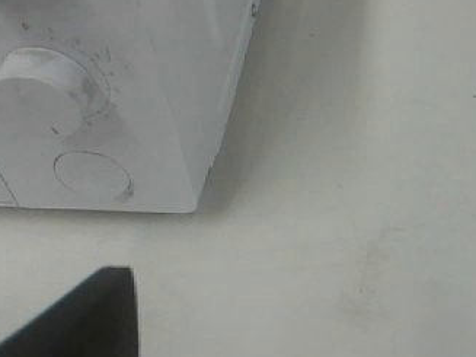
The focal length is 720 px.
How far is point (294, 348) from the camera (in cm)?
33.2
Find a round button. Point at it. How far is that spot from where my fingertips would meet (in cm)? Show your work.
Where the fingertips would meet: pixel (345, 317), depth ≈ 12.0 cm
Round button: pixel (96, 177), depth ≈ 35.0 cm
Ahead = object depth - fingertip depth = 35.0 - 12.0 = 23.0 cm
Right of the fingertips ≈ -11.9 cm
Down from the fingertips ≈ -0.8 cm
Total distance = √(ahead² + right² + down²) = √(23.0² + (-11.9)² + (-0.8)²) = 25.9 cm
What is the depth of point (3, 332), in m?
0.34
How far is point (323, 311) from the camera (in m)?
0.34
